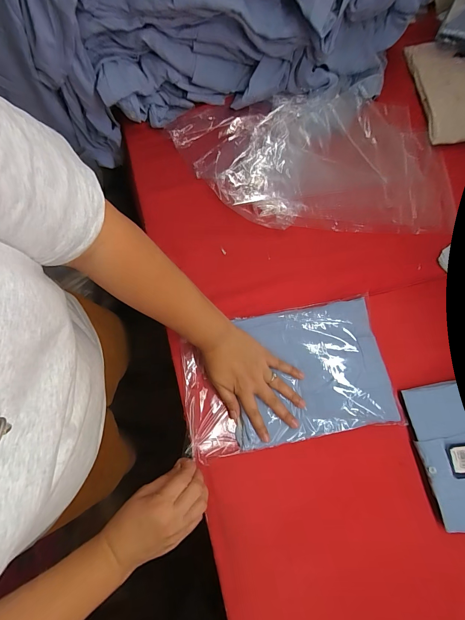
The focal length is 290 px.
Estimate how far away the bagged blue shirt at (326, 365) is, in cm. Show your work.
Edge pixels: (184, 403), (384, 363)
True span: about 33.6 cm
Span in pixels = sqrt((384 - 184)^2 + (403 - 363)^2) = 204 px
Distance from the camera = focal length * true span / span in pixels = 290 * 33.6 / 204 = 47.8 cm
